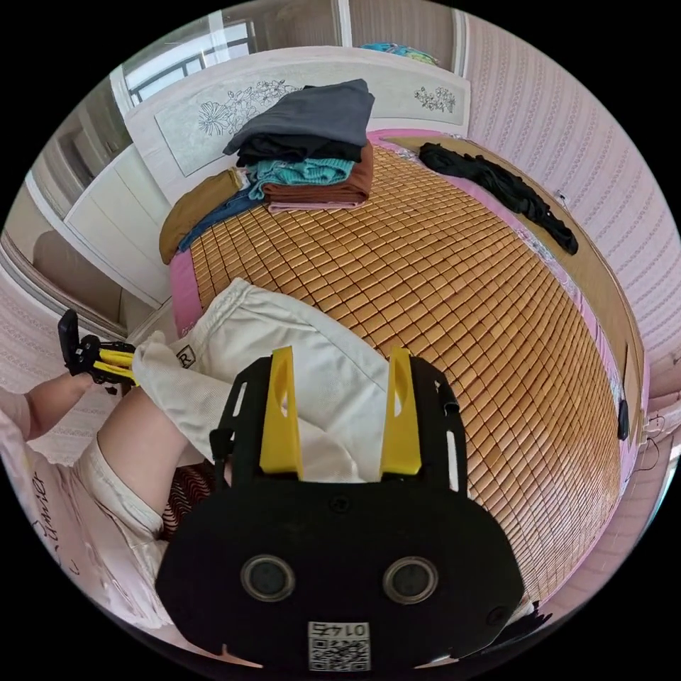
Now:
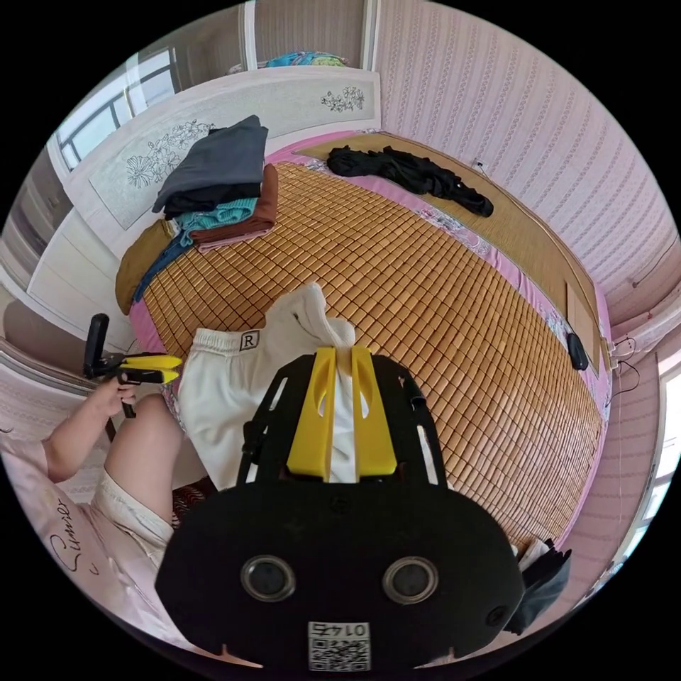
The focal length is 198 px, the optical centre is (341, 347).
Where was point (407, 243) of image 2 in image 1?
[508, 261]
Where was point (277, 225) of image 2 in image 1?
[368, 201]
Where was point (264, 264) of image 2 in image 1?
[349, 240]
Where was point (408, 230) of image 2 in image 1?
[508, 247]
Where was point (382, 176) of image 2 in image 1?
[478, 183]
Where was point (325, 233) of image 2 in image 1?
[424, 224]
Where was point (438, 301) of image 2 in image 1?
[535, 336]
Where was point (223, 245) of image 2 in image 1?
[299, 209]
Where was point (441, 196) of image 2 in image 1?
[534, 220]
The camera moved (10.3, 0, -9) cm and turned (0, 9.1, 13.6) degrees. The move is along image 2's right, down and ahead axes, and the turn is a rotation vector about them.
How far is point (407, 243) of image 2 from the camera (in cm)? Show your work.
Match in image 1: (508, 261)
Lens distortion: too large to triangulate
Depth by eye ≈ 51.2 cm
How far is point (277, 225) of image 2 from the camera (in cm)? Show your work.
Match in image 1: (368, 201)
Lens distortion: too large to triangulate
Depth by eye ≈ 51.4 cm
